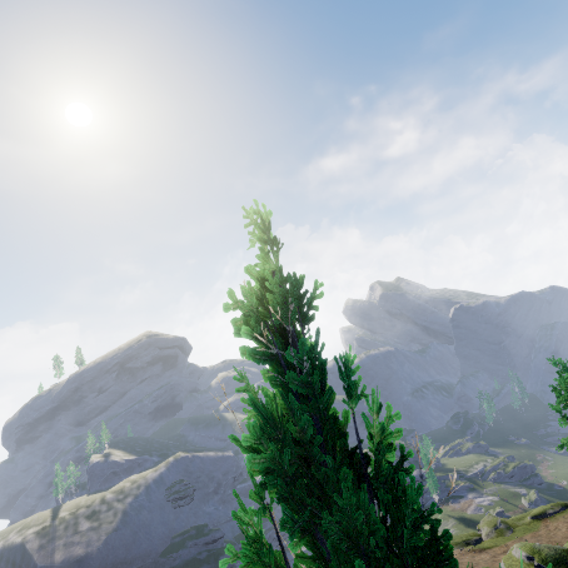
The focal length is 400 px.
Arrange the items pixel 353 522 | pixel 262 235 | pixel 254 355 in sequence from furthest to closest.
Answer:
pixel 262 235 > pixel 254 355 > pixel 353 522

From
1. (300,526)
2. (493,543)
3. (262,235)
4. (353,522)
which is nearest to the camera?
(353,522)

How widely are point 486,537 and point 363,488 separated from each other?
2682 inches

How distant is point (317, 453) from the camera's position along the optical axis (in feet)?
7.94

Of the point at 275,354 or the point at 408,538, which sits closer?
the point at 408,538

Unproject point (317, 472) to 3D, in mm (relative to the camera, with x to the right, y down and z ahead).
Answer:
(221, 1126, 2539)

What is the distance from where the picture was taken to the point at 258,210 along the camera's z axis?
10.7 feet

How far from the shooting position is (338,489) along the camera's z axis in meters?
2.51

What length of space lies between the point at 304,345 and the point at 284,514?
89 cm

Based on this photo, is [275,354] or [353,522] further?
[275,354]

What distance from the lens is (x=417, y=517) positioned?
210 centimetres

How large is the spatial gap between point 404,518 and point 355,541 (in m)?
0.27

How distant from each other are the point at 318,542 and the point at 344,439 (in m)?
0.56

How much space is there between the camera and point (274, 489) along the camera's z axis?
264cm

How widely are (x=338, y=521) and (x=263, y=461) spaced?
533 millimetres

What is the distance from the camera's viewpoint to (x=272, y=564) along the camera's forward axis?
2366 mm

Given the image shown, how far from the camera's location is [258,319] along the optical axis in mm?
2733

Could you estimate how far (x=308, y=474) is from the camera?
101 inches

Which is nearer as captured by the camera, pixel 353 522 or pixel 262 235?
pixel 353 522

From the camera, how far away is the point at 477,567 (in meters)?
47.0

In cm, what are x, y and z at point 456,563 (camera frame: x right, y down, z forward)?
(91, 145, 218)

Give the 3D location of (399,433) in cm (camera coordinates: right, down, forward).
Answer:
(79, 99, 273)

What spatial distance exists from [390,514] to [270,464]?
0.69 meters
